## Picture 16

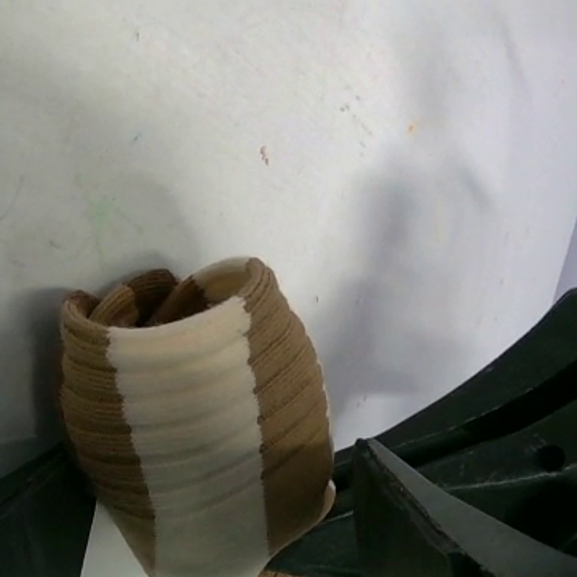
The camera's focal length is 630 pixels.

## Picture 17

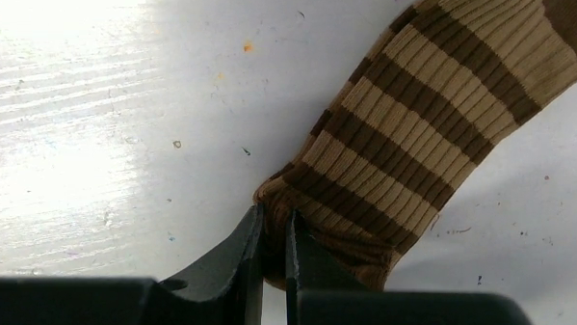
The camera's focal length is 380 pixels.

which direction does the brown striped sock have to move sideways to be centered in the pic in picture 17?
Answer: left
